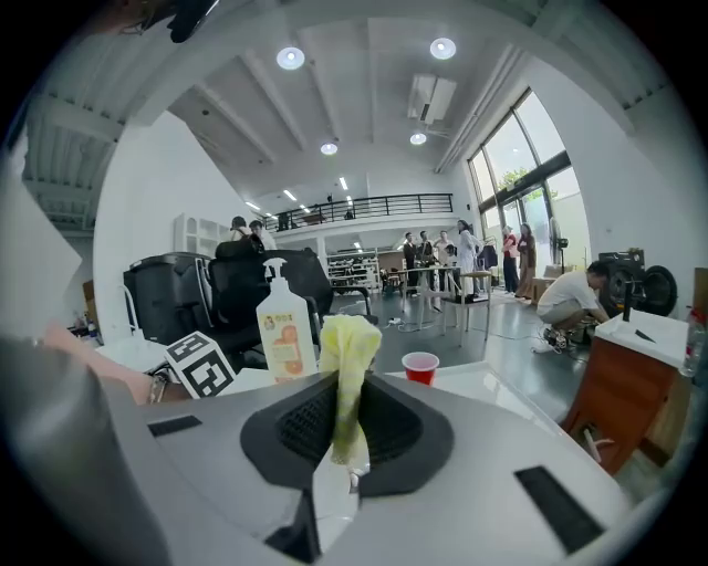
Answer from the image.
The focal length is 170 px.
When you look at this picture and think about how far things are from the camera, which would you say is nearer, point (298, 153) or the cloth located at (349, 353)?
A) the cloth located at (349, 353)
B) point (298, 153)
A
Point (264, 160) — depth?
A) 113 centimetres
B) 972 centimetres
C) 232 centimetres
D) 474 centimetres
D
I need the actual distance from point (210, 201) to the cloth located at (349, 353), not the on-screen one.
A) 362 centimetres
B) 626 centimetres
A
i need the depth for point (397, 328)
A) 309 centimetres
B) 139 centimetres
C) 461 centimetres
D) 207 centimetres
D
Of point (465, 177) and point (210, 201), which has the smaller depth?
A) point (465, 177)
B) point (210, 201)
B
